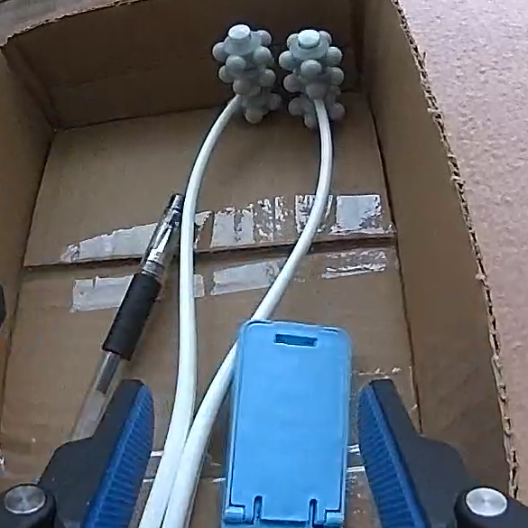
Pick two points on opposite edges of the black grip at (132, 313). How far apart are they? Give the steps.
Actual size ≈ 3.0 cm
Endpoints: (115, 353), (150, 275)
Size in pixels = √((150 - 115)² + (353 - 275)²) = 85 px
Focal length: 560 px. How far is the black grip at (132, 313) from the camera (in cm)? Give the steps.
Depth = focal length × actual size / size in pixels = 560 × 3.0 / 85 = 19.8 cm
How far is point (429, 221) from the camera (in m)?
0.16
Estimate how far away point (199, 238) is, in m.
0.21
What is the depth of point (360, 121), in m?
0.23
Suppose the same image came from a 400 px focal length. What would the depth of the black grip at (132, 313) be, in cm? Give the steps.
Depth = focal length × actual size / size in pixels = 400 × 3.0 / 85 = 14.1 cm
